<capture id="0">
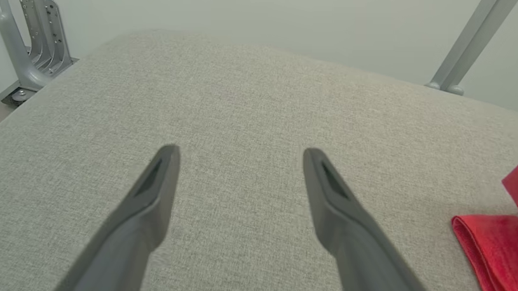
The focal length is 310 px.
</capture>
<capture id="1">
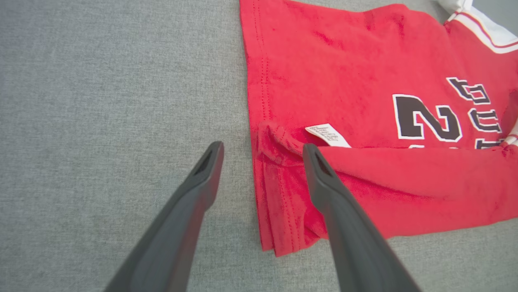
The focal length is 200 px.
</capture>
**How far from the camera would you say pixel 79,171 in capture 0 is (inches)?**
9.6 in

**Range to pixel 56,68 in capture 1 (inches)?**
5.5 in

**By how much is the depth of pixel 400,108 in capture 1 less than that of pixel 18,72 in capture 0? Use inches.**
18.6 in

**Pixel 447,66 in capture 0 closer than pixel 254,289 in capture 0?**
nope

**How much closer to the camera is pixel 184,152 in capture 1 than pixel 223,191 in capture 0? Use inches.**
4.1 in

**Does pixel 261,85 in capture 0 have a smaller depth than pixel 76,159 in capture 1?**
nope

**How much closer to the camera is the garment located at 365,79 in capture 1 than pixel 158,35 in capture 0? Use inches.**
10.0 in

